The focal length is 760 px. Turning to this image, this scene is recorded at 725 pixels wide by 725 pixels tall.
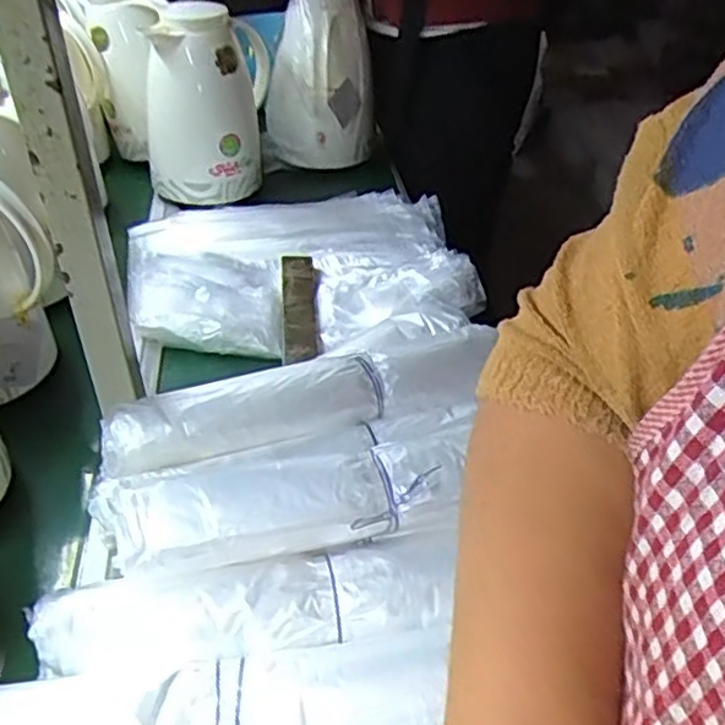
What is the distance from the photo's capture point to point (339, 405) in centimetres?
64.8

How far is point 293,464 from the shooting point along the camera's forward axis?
0.562 metres

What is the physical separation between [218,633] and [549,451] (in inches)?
11.85

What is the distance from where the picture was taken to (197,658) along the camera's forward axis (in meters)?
0.506

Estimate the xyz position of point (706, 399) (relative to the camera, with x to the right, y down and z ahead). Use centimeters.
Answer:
(10.0, 1.1, 22.2)

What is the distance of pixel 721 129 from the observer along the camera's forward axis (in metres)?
0.263

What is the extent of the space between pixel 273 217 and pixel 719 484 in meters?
0.936

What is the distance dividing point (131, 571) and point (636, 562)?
0.361m

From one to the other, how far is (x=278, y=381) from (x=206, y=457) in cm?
8.5

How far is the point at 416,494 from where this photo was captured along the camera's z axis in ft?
1.827

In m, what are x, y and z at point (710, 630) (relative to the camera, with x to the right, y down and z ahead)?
(0.095, 0.073, 0.208)

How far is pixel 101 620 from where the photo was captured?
497mm

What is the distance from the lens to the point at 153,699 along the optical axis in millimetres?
471

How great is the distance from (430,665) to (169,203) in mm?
818

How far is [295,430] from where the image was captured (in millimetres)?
627

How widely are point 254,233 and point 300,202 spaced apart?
0.115m

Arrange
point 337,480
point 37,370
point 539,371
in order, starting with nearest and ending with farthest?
point 539,371 → point 337,480 → point 37,370

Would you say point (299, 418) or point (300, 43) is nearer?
point (299, 418)

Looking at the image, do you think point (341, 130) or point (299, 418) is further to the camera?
point (341, 130)

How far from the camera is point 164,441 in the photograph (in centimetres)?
57.6

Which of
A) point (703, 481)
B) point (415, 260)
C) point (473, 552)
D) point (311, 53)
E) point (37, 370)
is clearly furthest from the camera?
point (311, 53)

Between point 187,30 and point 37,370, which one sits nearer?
point 37,370

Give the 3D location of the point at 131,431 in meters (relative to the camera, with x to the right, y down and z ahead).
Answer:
(-0.173, 0.052, 0.571)
